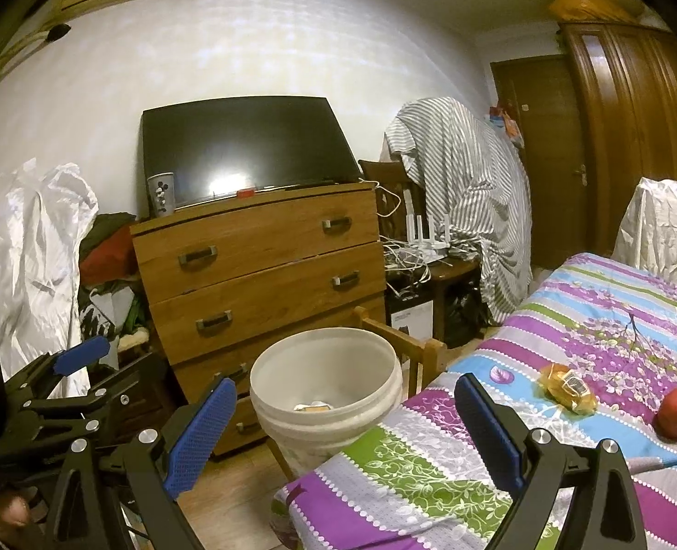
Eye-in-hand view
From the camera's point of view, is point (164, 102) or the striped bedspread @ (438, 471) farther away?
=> point (164, 102)
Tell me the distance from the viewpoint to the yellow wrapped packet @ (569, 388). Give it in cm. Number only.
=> 26.1
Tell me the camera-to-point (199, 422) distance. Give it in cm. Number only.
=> 7.7
